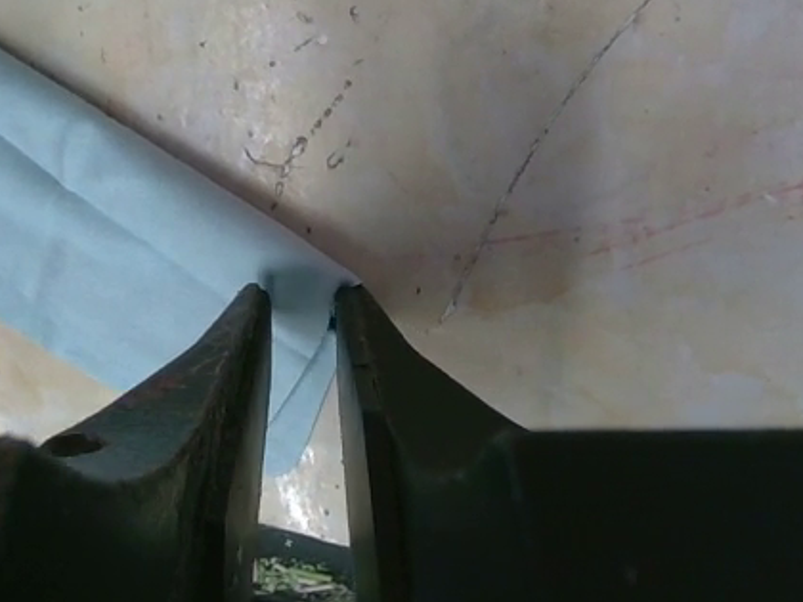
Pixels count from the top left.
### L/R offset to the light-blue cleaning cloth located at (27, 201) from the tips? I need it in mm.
67 millimetres left.

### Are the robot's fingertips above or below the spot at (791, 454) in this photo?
Above.

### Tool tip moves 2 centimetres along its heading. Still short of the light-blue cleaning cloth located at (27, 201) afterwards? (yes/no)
Yes.

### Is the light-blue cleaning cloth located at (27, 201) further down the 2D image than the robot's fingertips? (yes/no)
No.

